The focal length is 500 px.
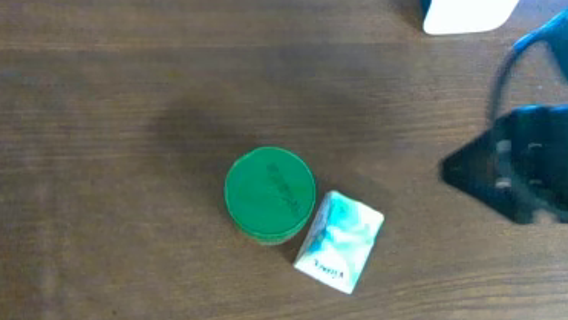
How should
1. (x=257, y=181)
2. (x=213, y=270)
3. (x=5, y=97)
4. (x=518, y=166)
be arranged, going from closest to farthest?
(x=518, y=166), (x=257, y=181), (x=213, y=270), (x=5, y=97)

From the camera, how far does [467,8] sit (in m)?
0.46

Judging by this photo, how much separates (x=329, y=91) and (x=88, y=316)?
0.931 feet

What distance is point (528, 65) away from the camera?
1.628 ft

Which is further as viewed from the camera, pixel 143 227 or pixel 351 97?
pixel 351 97

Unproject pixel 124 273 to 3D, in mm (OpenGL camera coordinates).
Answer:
(-130, -95, -430)

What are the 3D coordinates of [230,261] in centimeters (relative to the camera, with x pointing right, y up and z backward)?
(-4.5, -8.7, -43.5)

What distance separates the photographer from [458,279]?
439 millimetres

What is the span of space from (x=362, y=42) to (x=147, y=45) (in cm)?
19.7

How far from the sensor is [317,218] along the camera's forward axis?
0.43 meters

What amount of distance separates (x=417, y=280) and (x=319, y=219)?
0.11 metres

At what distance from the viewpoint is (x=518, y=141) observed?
270mm

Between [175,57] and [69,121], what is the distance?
105 mm

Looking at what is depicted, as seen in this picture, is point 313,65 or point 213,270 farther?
point 313,65

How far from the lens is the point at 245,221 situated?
1.188ft

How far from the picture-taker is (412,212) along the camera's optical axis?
0.45 m

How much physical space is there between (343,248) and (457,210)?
12.6 cm

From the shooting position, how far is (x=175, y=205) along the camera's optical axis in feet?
1.46

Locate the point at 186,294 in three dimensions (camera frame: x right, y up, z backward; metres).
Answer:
(-0.081, -0.114, -0.427)

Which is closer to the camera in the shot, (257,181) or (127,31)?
(257,181)

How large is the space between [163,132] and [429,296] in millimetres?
279

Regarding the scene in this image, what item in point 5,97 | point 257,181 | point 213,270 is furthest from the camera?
point 5,97

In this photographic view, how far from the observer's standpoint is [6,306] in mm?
420
